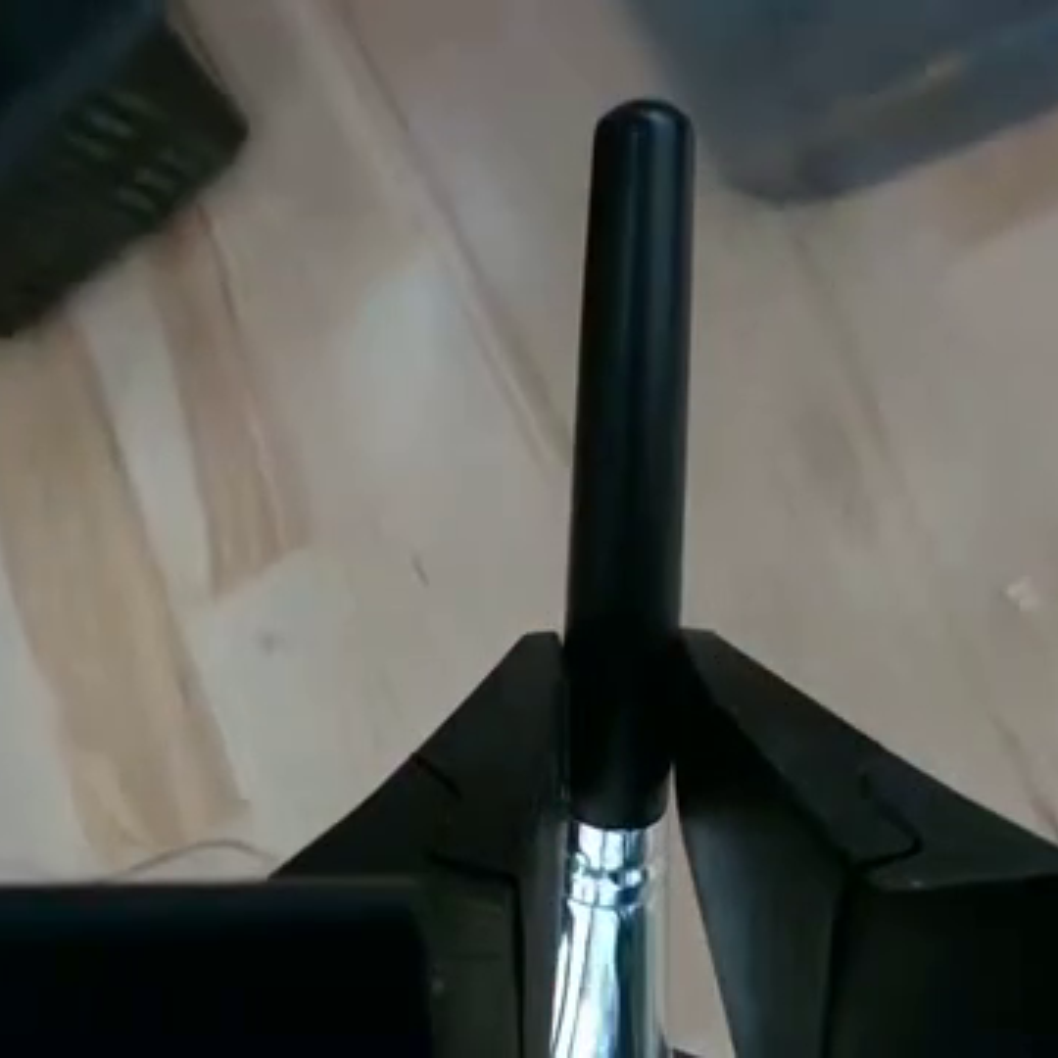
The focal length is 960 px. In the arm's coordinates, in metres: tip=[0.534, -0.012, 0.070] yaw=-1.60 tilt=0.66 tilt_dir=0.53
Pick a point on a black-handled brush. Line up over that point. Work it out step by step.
Black-handled brush: pixel (630, 351)
Where the gripper would land: (640, 692)
Offset right in the image ≈ 0.005 m
Offset up in the image ≈ 0.033 m
Image right, in the arm's axes = (cos(yaw), sin(yaw)) = (cos(-1.60), sin(-1.60)) = (-0.029, -1.000)
Image up, in the arm's axes = (-sin(yaw), cos(yaw)) = (1.000, -0.029)
Move = offset right * image right + offset up * image up = 0.005 * (-0.029, -1.000) + 0.033 * (1.000, -0.029) = (0.033, -0.006) m
New position = tip + move = (0.534, -0.012) + (0.033, -0.006) = (0.567, -0.018) m
Distance to move = sqrt(0.033^2 + (-0.006)^2) = 0.034 m
Lined up already (within 0.02 m)? 0.034 >= 0.02, so no
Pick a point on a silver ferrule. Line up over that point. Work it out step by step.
Silver ferrule: pixel (609, 865)
Where the gripper would land: (640, 692)
Offset right in the image ≈ -0.002 m
Offset up in the image ≈ -0.018 m
Image right, in the arm's axes = (cos(yaw), sin(yaw)) = (cos(-1.60), sin(-1.60)) = (-0.029, -1.000)
Image up, in the arm's axes = (-sin(yaw), cos(yaw)) = (1.000, -0.029)
Move = offset right * image right + offset up * image up = -0.002 * (-0.029, -1.000) + (-0.018) * (1.000, -0.029) = (-0.018, 0.003) m
New position = tip + move = (0.534, -0.012) + (-0.018, 0.003) = (0.516, -0.009) m
Distance to move = sqrt((-0.018)^2 + 0.003^2) = 0.018 m
Lined up already (within 0.02 m)? 0.018 < 0.02, so yes
